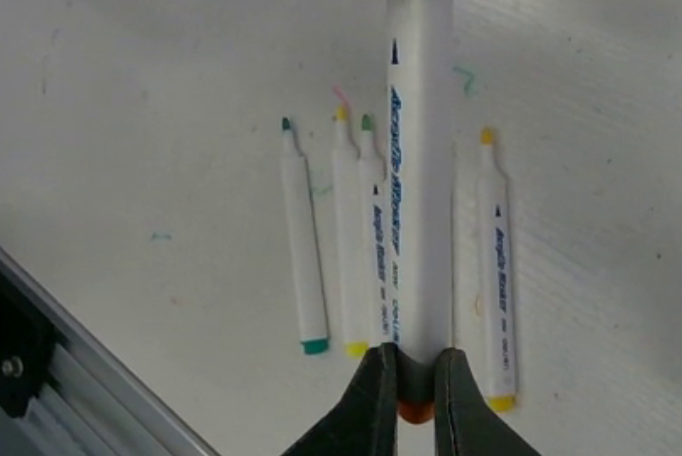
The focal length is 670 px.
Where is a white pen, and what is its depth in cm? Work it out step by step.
Location: (295, 165)
Edge pixels: (289, 118), (316, 352)
Apparent span = sqrt((316 - 289)^2 + (352 - 118)^2) = 236 px
Actual span: about 11.1 cm
Distance from the camera = focal length * actual span / apparent span = 670 * 11.1 / 236 = 31.5 cm
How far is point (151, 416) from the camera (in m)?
0.373
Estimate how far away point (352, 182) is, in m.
0.295
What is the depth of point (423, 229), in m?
0.132
